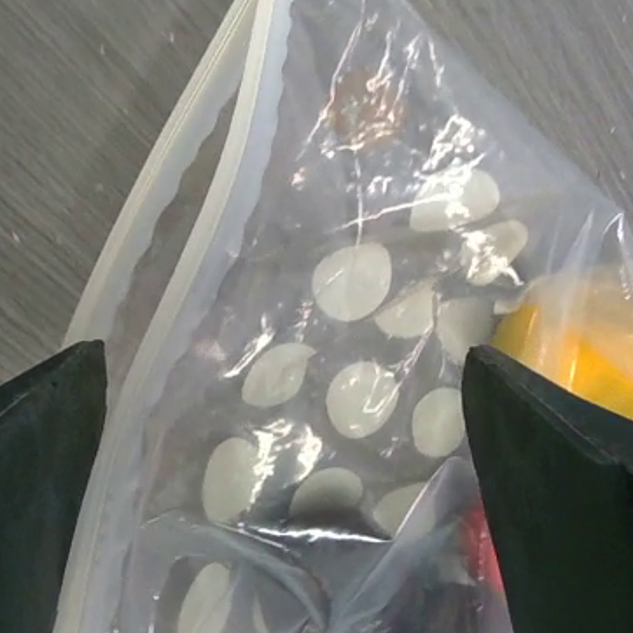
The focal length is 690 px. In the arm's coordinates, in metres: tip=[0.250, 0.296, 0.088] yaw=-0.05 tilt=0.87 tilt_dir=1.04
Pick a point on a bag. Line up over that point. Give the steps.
Bag: at (345, 217)
Spot straight below the gripper: (172, 309)
Error right in the picture ≈ 0.058 m
Error up in the picture ≈ 0.028 m
Picture right, in the arm's axes = (cos(yaw), sin(yaw)) = (cos(-0.05), sin(-0.05)) = (0.999, -0.050)
Picture up, in the arm's axes = (-sin(yaw), cos(yaw)) = (0.050, 0.999)
Move = error right * picture right + error up * picture up = 0.058 * (0.999, -0.050) + 0.028 * (0.050, 0.999) = (0.059, 0.025) m
Target = tip + move = (0.250, 0.296) + (0.059, 0.025) = (0.309, 0.321) m
Length of the move = sqrt(0.059^2 + 0.025^2) = 0.064 m
Lined up before moving (within 0.02 m)? 0.064 >= 0.02, so no
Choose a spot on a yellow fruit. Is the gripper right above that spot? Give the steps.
Yellow fruit: at (625, 352)
Spot straight below the gripper: (172, 309)
Error right in the picture ≈ 0.119 m
Error up in the picture ≈ -0.012 m
Picture right, in the arm's axes = (cos(yaw), sin(yaw)) = (cos(-0.05), sin(-0.05)) = (0.999, -0.050)
Picture up, in the arm's axes = (-sin(yaw), cos(yaw)) = (0.050, 0.999)
Move = error right * picture right + error up * picture up = 0.119 * (0.999, -0.050) + (-0.012) * (0.050, 0.999) = (0.118, -0.018) m
Target = tip + move = (0.250, 0.296) + (0.118, -0.018) = (0.368, 0.278) m
Length of the move = sqrt(0.118^2 + (-0.018)^2) = 0.119 m
Lined up (within 0.02 m)? 0.119 >= 0.02, so no
